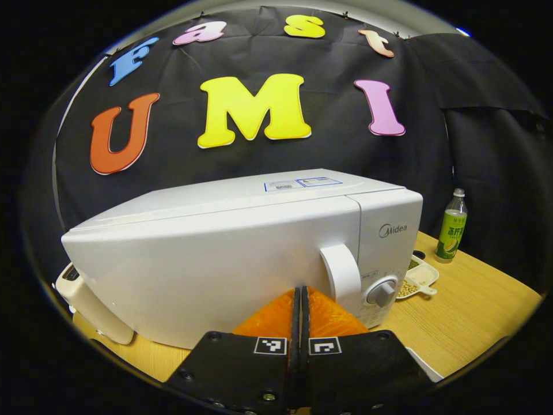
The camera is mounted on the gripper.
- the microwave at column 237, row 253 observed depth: 11.6 cm
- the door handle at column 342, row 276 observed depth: 11.0 cm
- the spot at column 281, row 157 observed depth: 53.4 cm
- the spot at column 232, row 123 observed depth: 49.1 cm
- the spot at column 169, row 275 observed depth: 11.4 cm
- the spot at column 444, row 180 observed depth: 54.1 cm
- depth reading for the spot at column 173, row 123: 44.7 cm
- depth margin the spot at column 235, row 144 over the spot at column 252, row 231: 39.2 cm
